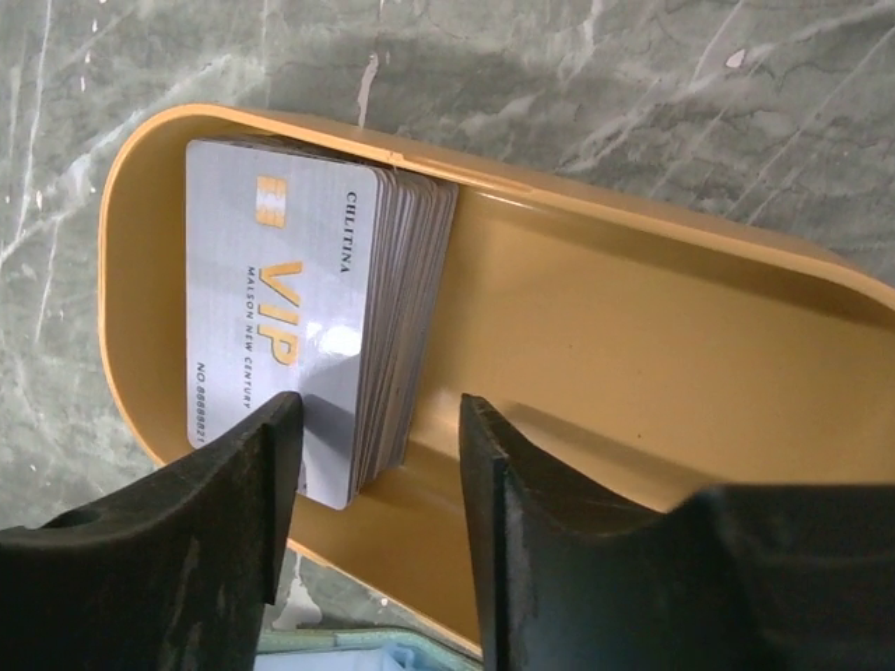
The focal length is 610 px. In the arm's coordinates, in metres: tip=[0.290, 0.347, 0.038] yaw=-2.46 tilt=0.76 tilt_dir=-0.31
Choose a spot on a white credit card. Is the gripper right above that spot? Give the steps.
White credit card: pixel (280, 206)
Spot straight below the gripper: (391, 401)
Error right in the image ≈ -0.022 m
Error up in the image ≈ 0.049 m
Image right, in the arm's axes = (cos(yaw), sin(yaw)) = (cos(-2.46), sin(-2.46)) = (-0.777, -0.630)
Image up, in the arm's axes = (-sin(yaw), cos(yaw)) = (0.630, -0.777)
Move = error right × image right + error up × image up = -0.022 × (-0.777, -0.630) + 0.049 × (0.630, -0.777) = (0.048, -0.024) m
Goal = tip + move = (0.290, 0.347) + (0.048, -0.024) = (0.338, 0.323) m
Distance to move = √(0.048² + (-0.024)²) = 0.054 m
Lined up (within 0.02 m)? 0.054 ≥ 0.02, so no
